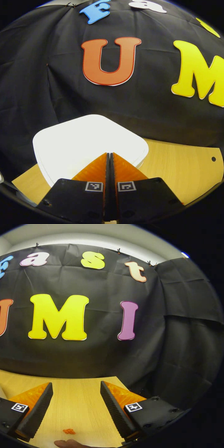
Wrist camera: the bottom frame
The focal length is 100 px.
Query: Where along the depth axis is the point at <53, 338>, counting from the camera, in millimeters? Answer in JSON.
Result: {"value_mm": 532}
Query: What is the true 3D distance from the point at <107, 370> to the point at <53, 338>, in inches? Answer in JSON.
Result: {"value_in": 20.1}
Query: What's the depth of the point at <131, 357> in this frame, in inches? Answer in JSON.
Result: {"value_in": 32.4}
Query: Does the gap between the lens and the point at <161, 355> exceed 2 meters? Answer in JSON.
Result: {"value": false}
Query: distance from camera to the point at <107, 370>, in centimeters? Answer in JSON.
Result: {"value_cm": 78.3}
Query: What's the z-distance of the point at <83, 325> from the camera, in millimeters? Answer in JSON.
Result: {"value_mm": 599}
